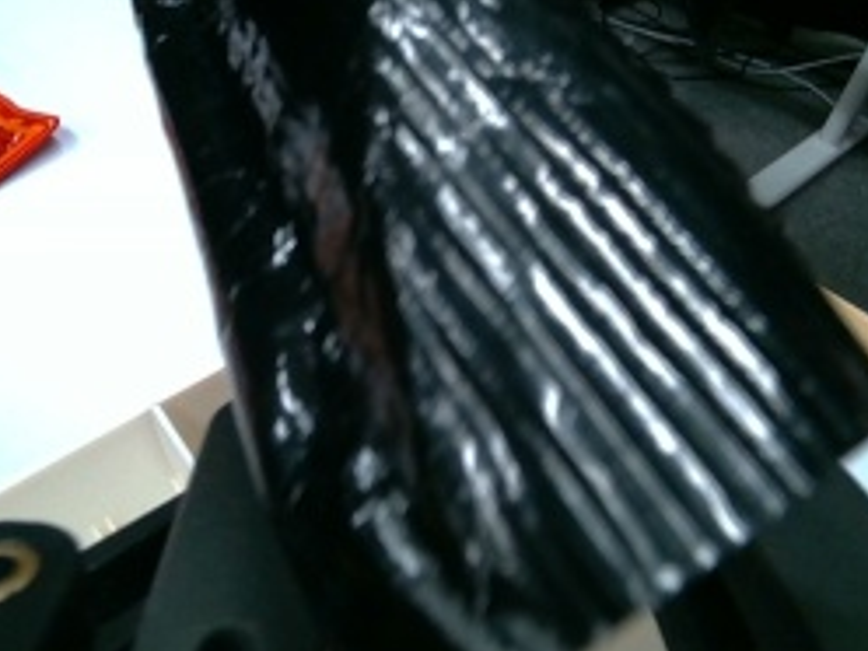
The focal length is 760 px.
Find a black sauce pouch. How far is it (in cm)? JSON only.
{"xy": [558, 379], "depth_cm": 5.3}
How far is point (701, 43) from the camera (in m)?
1.728
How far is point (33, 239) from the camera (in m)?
0.321
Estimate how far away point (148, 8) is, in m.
0.085
